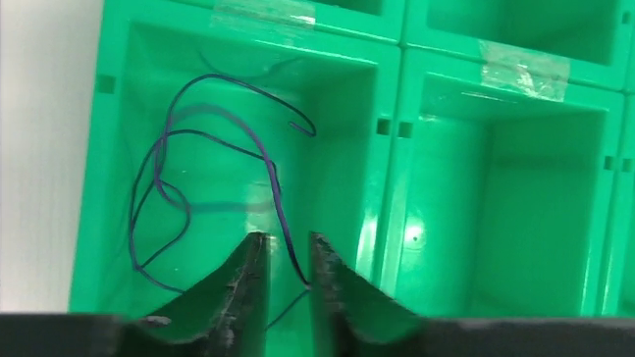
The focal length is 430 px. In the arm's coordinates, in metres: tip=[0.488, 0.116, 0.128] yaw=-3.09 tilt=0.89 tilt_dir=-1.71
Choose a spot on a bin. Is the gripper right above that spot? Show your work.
Bin: pixel (391, 147)
Where the gripper would land: (251, 220)
Gap right in the image ≈ 0.051 m
Gap up in the image ≈ 0.036 m
Image right, in the arm's axes = (cos(yaw), sin(yaw)) = (cos(-3.09), sin(-3.09)) = (-0.999, -0.052)
Image up, in the arm's axes = (-sin(yaw), cos(yaw)) = (0.052, -0.999)
Move = gap right * image right + gap up * image up = 0.051 * (-0.999, -0.052) + 0.036 * (0.052, -0.999) = (-0.049, -0.039) m
Goal = tip + move = (0.488, 0.116) + (-0.049, -0.039) = (0.439, 0.077) m
Distance to move = sqrt((-0.049)^2 + (-0.039)^2) = 0.063 m
Lined up (within 0.02 m)? 0.063 >= 0.02, so no
